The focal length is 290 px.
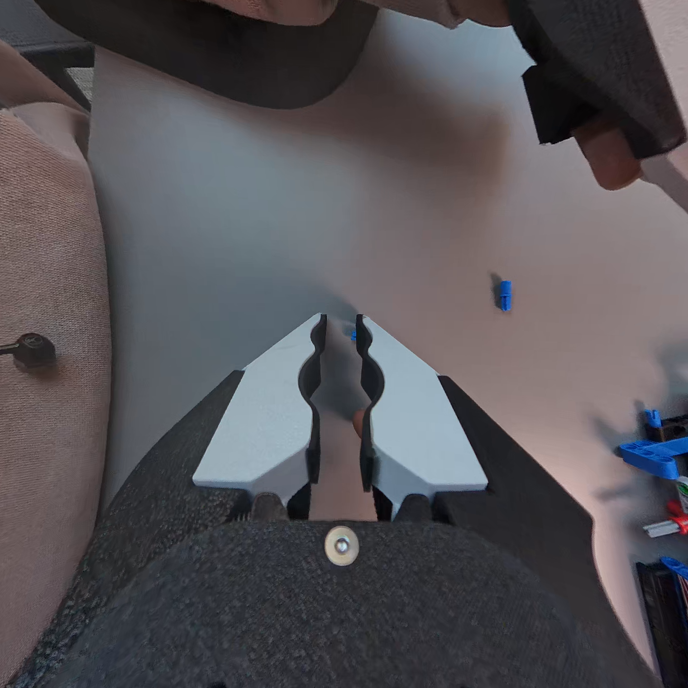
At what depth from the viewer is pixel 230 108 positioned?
0.155m

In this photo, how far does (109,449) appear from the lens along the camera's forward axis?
15.3 centimetres

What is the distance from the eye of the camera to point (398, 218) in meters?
0.156

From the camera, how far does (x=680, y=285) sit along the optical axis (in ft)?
0.516

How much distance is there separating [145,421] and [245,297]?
0.277 feet

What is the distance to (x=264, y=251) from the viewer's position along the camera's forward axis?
0.508 feet

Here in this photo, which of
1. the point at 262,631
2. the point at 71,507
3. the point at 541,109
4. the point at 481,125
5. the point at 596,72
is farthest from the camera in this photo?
the point at 481,125

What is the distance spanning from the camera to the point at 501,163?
0.514 feet

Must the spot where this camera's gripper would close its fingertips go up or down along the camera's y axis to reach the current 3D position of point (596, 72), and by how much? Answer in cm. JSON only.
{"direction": "up", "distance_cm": 4.3}

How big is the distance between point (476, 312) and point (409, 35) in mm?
154

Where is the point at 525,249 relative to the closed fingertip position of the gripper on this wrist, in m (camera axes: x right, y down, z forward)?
(0.099, -0.037, 0.004)

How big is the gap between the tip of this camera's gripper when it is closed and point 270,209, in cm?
7.0

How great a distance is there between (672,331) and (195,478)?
0.234 meters

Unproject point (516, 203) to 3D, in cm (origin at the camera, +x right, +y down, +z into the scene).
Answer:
(9.3, -7.6, 15.7)

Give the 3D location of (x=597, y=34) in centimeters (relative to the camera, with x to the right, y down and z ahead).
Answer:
(5.1, -6.3, 5.9)

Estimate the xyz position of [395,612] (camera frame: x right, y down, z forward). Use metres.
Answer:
(0.008, 0.039, 0.042)

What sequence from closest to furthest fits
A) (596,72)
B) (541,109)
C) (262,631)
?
(262,631)
(596,72)
(541,109)

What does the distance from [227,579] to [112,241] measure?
176 mm

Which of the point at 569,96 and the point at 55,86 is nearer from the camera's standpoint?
the point at 569,96

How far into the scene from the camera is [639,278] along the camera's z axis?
15.7cm

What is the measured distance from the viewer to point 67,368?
5.19 inches

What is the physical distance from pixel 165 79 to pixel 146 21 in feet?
0.067

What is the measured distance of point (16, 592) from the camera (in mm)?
116

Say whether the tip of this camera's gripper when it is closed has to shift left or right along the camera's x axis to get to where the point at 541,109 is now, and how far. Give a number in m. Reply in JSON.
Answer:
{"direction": "right", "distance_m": 0.061}

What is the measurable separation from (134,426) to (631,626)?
0.944ft

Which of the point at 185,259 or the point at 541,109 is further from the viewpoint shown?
the point at 185,259

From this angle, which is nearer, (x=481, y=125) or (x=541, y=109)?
(x=541, y=109)
